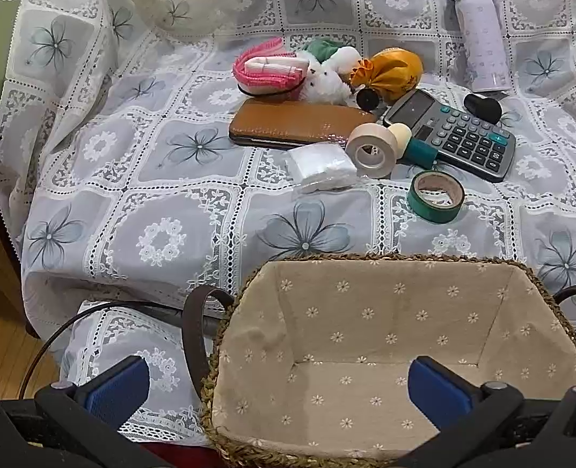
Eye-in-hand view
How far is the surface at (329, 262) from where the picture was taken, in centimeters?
About 31.3 cm

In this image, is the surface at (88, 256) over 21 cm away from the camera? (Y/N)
Y

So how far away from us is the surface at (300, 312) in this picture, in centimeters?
About 32.4 cm

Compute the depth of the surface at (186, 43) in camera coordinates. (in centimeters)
About 61.8 cm

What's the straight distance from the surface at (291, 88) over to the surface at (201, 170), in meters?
About 0.153 m

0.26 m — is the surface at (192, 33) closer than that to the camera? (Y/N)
N

